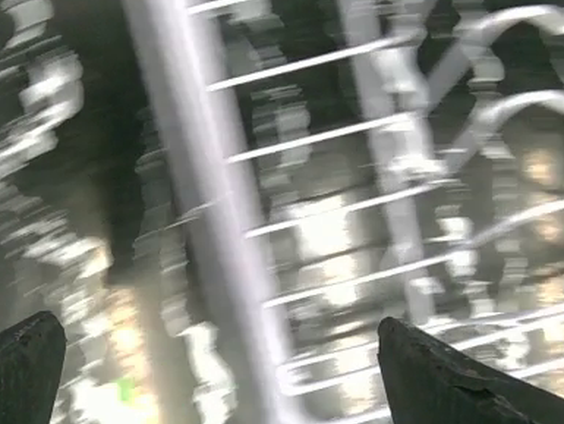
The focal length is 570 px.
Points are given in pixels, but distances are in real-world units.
Q: how far between pixel x=519, y=213 and pixel x=478, y=52
A: about 76 mm
Q: Pixel x=519, y=213 — depth?
A: about 278 mm
Q: From the camera, how far is pixel x=378, y=393?
A: about 277 mm
